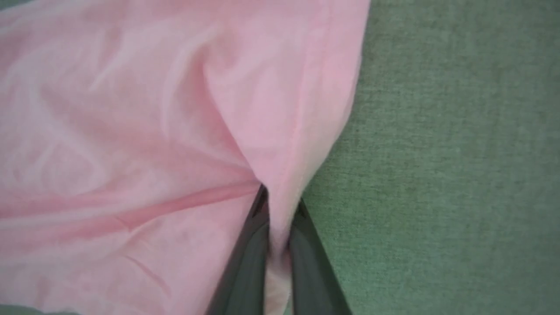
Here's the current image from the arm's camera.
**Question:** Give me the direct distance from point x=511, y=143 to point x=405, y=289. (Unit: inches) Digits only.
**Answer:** 3.3

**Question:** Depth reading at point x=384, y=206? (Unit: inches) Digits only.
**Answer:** 3.8

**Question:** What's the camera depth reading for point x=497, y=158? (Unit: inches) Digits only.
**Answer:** 3.7

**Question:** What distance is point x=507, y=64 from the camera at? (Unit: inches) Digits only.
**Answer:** 3.6

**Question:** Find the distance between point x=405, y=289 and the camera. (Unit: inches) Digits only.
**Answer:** 4.0

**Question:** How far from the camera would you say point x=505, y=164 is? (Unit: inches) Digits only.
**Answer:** 3.7

